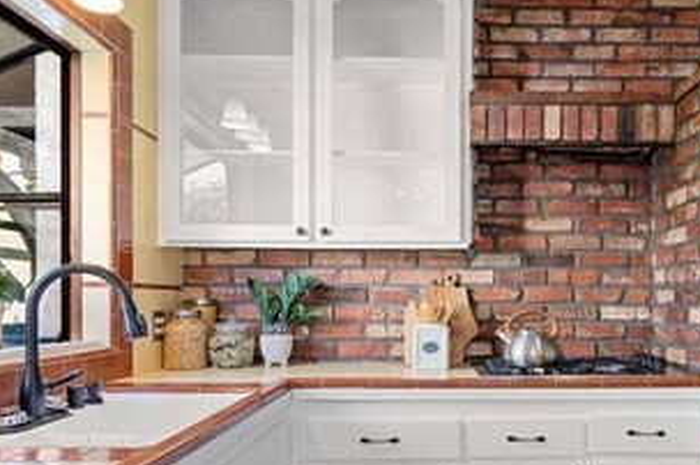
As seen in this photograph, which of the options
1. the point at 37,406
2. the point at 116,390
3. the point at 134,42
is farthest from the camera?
the point at 134,42

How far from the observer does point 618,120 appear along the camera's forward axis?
102 inches

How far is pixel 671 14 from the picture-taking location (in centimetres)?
290

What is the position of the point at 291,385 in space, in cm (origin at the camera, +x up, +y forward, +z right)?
(-48, 235, -18)

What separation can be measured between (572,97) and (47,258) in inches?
72.2

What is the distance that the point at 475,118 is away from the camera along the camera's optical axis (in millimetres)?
2668

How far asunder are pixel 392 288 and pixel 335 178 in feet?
1.67

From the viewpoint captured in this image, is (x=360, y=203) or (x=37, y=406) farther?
(x=360, y=203)

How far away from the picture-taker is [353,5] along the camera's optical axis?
9.23 ft

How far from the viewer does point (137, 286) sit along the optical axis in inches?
102

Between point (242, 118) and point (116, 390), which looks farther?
point (242, 118)

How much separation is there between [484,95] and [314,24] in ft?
2.16

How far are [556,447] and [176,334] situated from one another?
139 centimetres

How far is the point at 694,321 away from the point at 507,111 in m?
0.97

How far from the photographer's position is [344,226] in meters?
2.73

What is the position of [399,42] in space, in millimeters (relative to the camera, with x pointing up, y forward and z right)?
(680, 2793, 192)

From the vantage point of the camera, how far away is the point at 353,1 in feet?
9.23

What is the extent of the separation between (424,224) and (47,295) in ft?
4.08

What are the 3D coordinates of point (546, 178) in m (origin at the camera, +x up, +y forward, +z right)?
(0.21, 2.92, 0.78)

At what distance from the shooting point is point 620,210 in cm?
289

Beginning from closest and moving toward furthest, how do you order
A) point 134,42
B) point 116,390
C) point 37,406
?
point 37,406, point 116,390, point 134,42

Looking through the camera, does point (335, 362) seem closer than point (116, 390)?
No

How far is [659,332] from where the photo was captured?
8.87 ft
